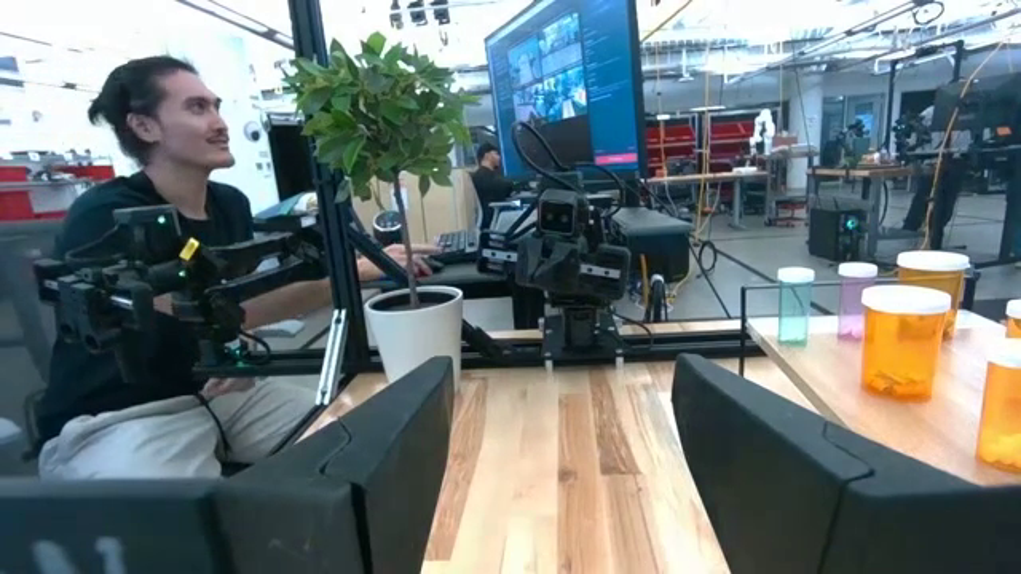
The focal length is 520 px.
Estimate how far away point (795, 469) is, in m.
0.066
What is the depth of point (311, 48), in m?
0.681
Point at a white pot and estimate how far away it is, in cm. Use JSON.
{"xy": [417, 334], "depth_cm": 66.1}
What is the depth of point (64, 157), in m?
3.231
